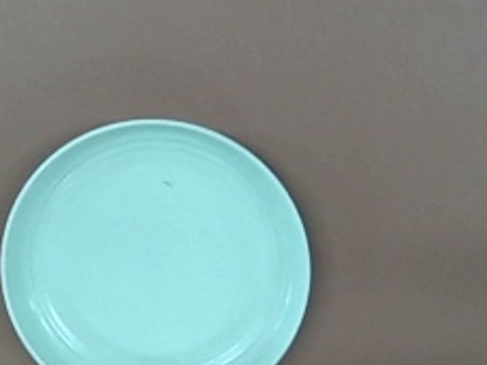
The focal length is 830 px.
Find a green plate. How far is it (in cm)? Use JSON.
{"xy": [156, 267], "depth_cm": 55.0}
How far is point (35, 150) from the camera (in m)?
0.540
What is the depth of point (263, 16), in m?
0.513
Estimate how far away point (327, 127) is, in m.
0.527
